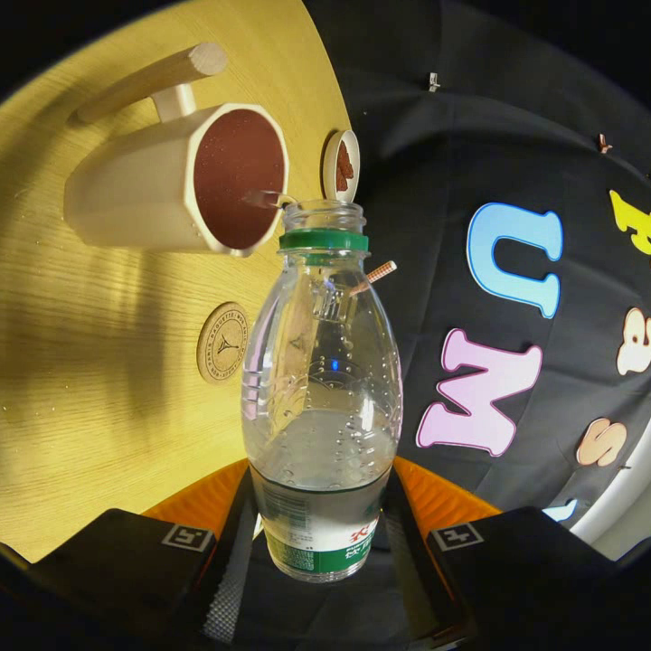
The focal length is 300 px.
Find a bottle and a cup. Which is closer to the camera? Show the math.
Bottle: pixel (321, 389), depth ~ 9.0 cm
Cup: pixel (180, 181), depth ~ 6.8 cm
Comparison: 6.8 < 9.0
Closer to the camera: cup
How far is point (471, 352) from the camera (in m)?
0.68
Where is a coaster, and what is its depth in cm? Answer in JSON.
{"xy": [222, 343], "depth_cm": 29.8}
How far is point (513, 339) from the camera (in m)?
0.65
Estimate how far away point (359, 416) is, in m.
0.09
